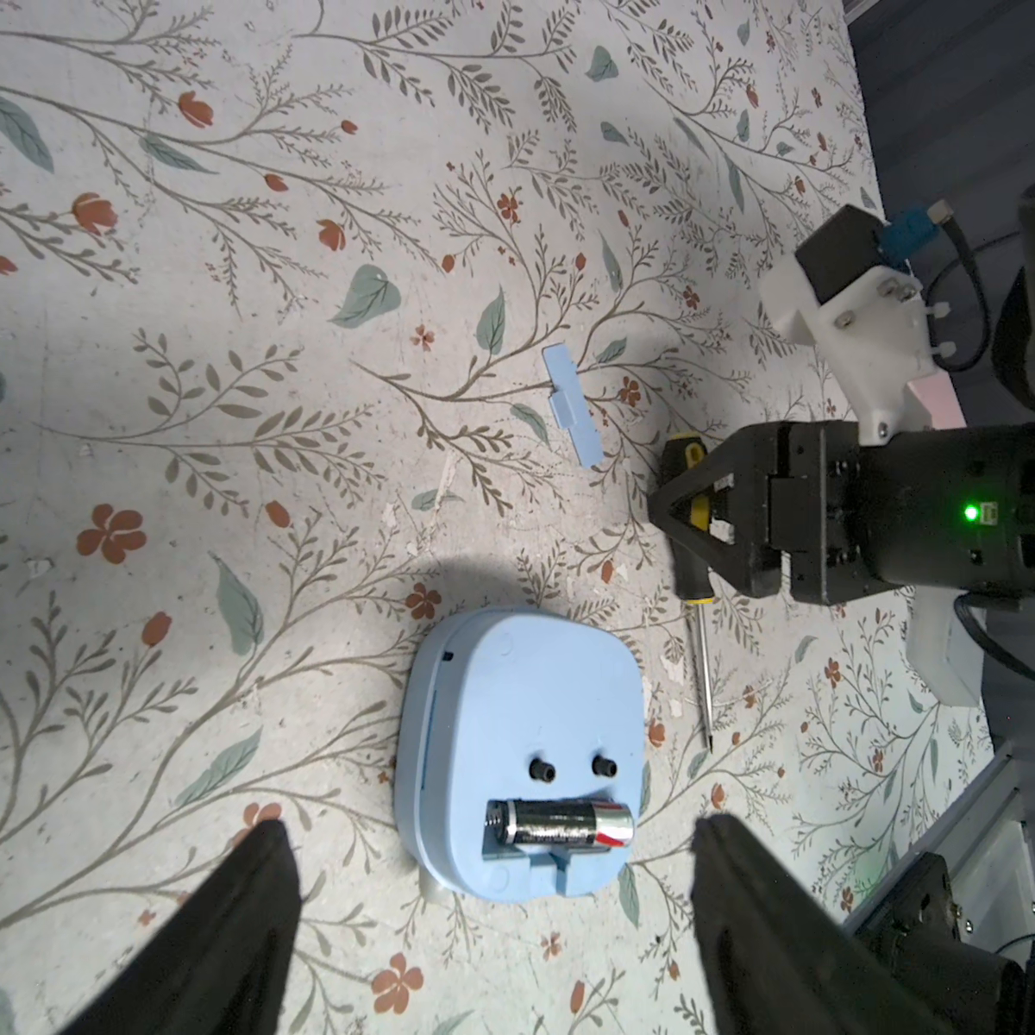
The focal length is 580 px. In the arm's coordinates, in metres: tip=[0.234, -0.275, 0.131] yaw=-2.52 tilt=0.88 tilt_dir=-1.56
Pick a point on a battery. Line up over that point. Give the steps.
Battery: at (579, 821)
Going straight down, the gripper lands at: (284, 752)
Gap right in the picture ≈ 0.086 m
Gap up in the picture ≈ -0.023 m
Picture right, in the arm's axes = (cos(yaw), sin(yaw)) = (cos(-2.52), sin(-2.52)) = (-0.813, -0.582)
Picture up, in the arm's axes = (-sin(yaw), cos(yaw)) = (0.582, -0.813)
Move = gap right × picture right + gap up × picture up = 0.086 × (-0.813, -0.582) + (-0.023) × (0.582, -0.813) = (-0.083, -0.031) m
Target = tip + move = (0.234, -0.275) + (-0.083, -0.031) = (0.151, -0.306) m
Length of the move = √((-0.083)² + (-0.031)²) = 0.089 m
Already lined up (within 0.02 m)? 0.089 ≥ 0.02, so no
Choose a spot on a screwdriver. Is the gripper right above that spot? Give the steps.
Screwdriver: at (682, 450)
Going straight down, the gripper lands at: (284, 752)
Gap right in the picture ≈ 0.178 m
Gap up in the picture ≈ 0.121 m
Picture right, in the arm's axes = (cos(yaw), sin(yaw)) = (cos(-2.52), sin(-2.52)) = (-0.813, -0.582)
Picture up, in the arm's axes = (-sin(yaw), cos(yaw)) = (0.582, -0.813)
Move = gap right × picture right + gap up × picture up = 0.178 × (-0.813, -0.582) + 0.121 × (0.582, -0.813) = (-0.074, -0.202) m
Target = tip + move = (0.234, -0.275) + (-0.074, -0.202) = (0.160, -0.477) m
Length of the move = √((-0.074)² + (-0.202)²) = 0.215 m
Lined up (within 0.02 m)? 0.215 ≥ 0.02, so no
